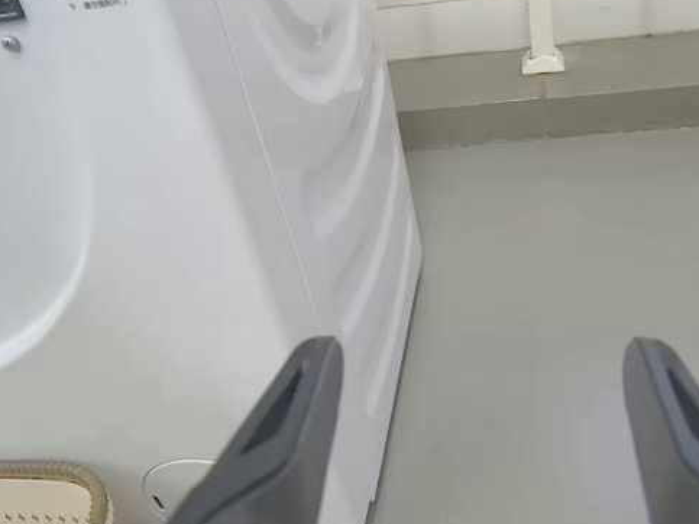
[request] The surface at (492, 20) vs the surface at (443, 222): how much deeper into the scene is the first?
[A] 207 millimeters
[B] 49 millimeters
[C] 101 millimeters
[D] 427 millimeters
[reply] [A]
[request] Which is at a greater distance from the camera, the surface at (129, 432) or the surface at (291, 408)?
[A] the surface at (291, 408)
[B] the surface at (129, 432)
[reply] [B]
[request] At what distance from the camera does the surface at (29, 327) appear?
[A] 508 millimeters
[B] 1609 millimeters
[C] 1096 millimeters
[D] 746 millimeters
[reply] [A]
